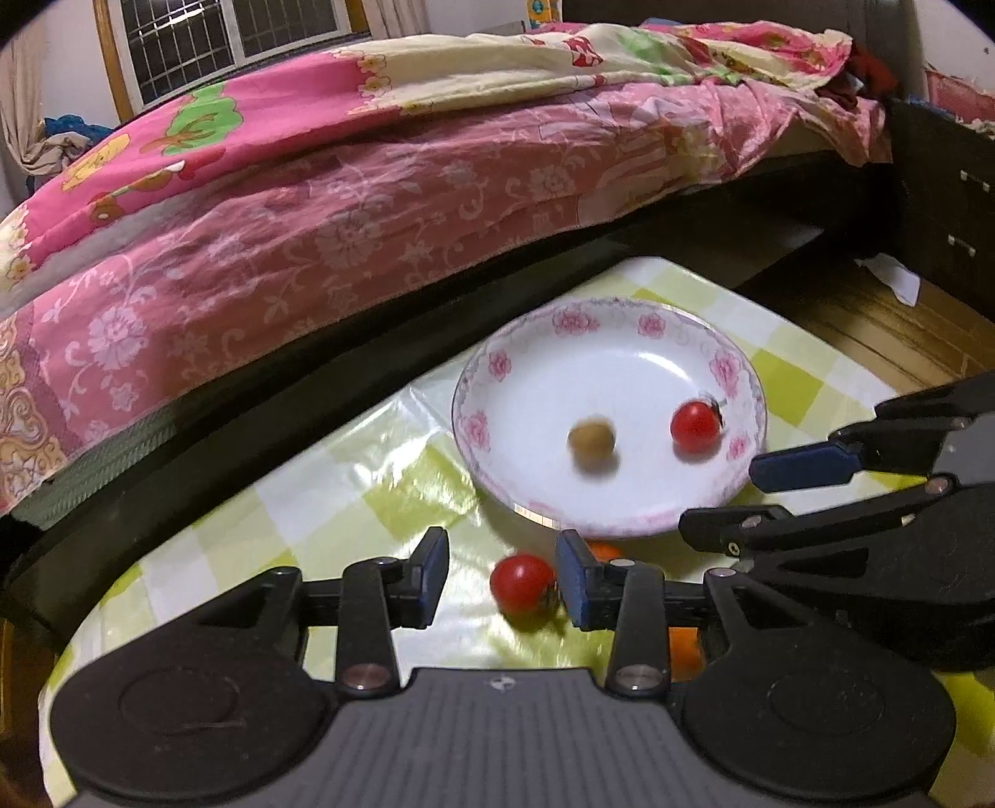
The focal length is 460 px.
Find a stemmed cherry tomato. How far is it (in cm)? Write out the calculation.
Location: (697, 426)
Endpoints: (696, 399), (696, 454)
Apparent span = 454 - 399 = 55 px
True span ≈ 3.1 cm
Depth = focal length * true span / apparent span = 460 * 3.1 / 55 = 25.9 cm
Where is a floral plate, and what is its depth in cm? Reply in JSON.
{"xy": [476, 429], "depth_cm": 27.0}
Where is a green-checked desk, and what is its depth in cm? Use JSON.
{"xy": [349, 498], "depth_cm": 27.4}
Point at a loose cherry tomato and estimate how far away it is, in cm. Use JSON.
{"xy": [521, 583], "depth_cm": 20.3}
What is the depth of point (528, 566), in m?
0.207
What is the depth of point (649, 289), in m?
0.368
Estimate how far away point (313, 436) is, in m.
0.306
